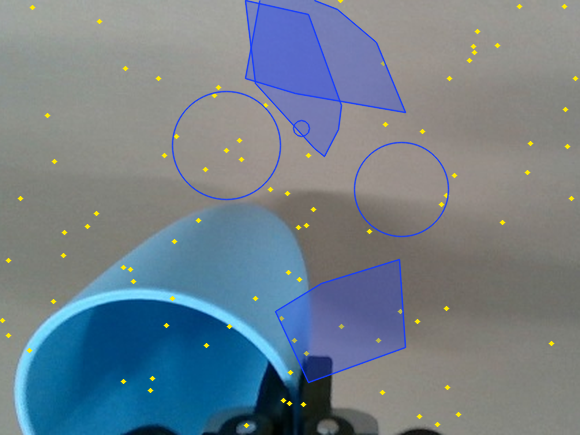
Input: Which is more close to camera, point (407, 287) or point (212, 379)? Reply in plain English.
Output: Of point (212, 379) and point (407, 287), the one nearer the lens is point (212, 379).
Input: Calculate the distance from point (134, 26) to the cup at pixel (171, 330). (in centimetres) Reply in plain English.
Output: From point (134, 26) to the cup at pixel (171, 330) it is 14cm.
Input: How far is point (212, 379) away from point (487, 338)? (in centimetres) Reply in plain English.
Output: As the crow flies, point (212, 379) to point (487, 338) is 15cm.
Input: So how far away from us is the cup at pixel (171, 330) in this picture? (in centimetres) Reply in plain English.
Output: The cup at pixel (171, 330) is at a depth of 22cm.
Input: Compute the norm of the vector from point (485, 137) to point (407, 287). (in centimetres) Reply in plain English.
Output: Measured in 3D, the distance from point (485, 137) to point (407, 287) is 9cm.
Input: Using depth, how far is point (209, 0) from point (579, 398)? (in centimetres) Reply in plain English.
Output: The real-world distance between point (209, 0) and point (579, 398) is approximately 28cm.
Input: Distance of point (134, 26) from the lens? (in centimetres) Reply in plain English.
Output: The camera is separated from point (134, 26) by 25cm.
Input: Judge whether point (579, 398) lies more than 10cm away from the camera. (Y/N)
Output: Y.
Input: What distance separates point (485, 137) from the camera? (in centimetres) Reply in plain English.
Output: The z-distance from the camera to point (485, 137) is 24cm.
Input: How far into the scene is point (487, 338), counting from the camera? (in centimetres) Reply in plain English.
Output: The range from the camera to point (487, 338) is 28cm.
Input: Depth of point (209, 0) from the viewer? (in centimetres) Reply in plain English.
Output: The distance from the camera to point (209, 0) is 24cm.
